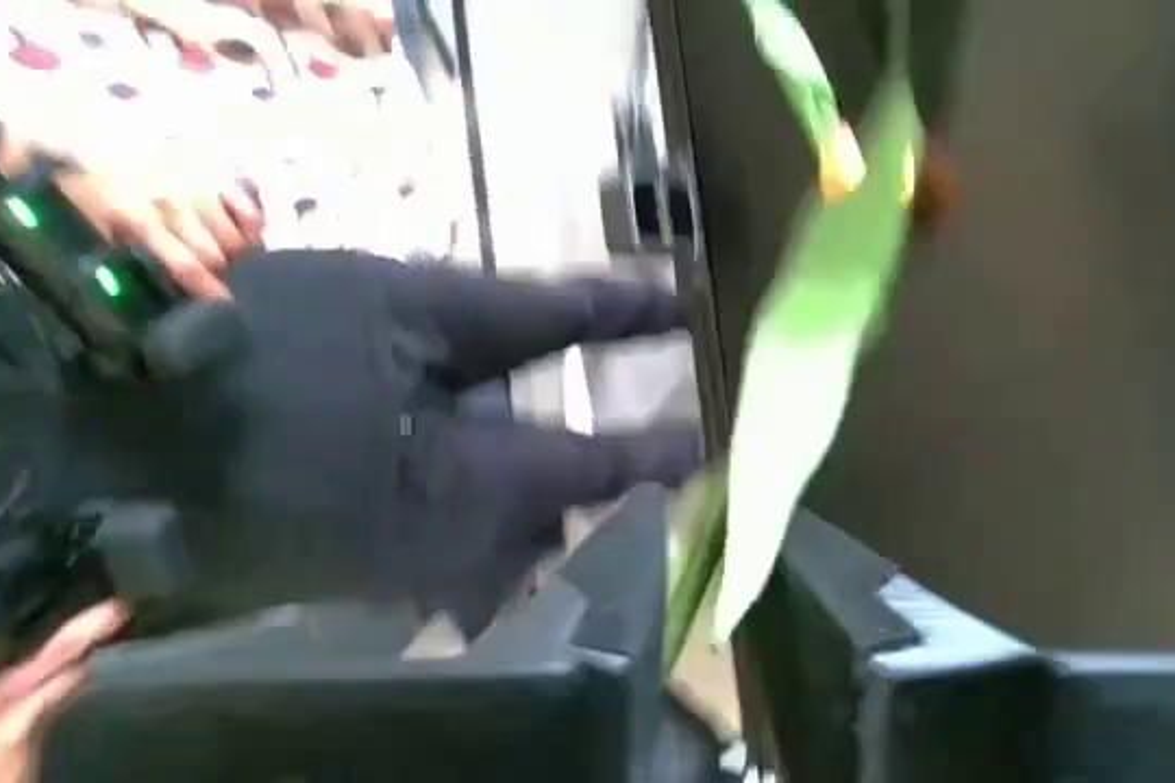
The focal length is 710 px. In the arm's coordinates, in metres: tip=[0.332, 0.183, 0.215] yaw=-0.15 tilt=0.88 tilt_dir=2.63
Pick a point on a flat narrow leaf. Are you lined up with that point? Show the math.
Flat narrow leaf: pixel (799, 392)
Spot straight below the gripper: (1130, 411)
Error right in the image: about 0.016 m (measured parallel to the ground, though from here the point appears left of the landing spot)
Error up in the image: about 0.020 m
Image right, in the arm's axes = (cos(yaw), sin(yaw)) = (cos(-0.15), sin(-0.15)) = (0.989, -0.149)
Image up, in the arm's axes = (-sin(yaw), cos(yaw)) = (0.149, 0.989)
Move = error right * image right + error up * image up = 0.016 * (0.989, -0.149) + 0.020 * (0.149, 0.989) = (0.019, 0.017) m
New position = tip + move = (0.332, 0.183) + (0.019, 0.017) = (0.351, 0.200) m
Length of the move = sqrt(0.019^2 + 0.017^2) = 0.025 m
Lined up (within 0.02 m)? 0.025 >= 0.02, so no
